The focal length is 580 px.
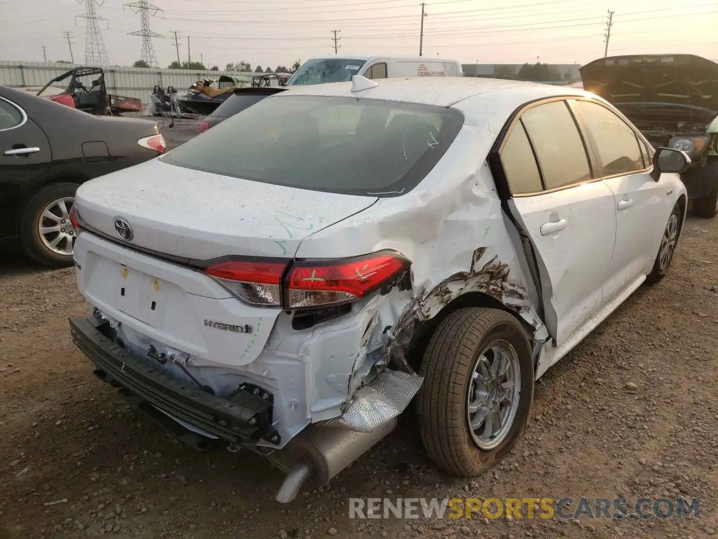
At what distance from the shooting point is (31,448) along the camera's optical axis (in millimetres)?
2729

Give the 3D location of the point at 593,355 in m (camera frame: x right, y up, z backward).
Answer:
(1.52, -0.56, -3.74)

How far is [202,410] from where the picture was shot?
198cm

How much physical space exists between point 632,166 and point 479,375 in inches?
80.5

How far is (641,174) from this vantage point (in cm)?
378

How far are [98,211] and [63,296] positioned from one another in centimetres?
256

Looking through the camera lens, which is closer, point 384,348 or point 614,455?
point 384,348

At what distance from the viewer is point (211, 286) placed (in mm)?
1916

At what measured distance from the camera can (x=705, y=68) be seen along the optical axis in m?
6.73

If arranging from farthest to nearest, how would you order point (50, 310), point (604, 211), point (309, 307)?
point (50, 310)
point (604, 211)
point (309, 307)

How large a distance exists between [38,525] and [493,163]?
93.6 inches

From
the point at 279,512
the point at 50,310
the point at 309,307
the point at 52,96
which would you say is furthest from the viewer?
the point at 52,96

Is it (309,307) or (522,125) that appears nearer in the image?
(309,307)

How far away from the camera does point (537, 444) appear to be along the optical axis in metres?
2.84

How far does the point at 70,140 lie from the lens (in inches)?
197

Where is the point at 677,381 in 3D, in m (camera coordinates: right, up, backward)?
(1.89, -0.67, -3.43)

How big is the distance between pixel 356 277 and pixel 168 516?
4.35 feet

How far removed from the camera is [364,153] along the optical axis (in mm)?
2488

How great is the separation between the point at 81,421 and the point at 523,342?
224cm

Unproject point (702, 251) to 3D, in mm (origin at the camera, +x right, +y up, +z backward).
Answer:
(3546, 183, -5945)

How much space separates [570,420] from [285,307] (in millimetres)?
1929

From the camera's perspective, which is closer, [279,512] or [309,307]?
[309,307]

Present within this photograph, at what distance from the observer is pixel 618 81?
300 inches
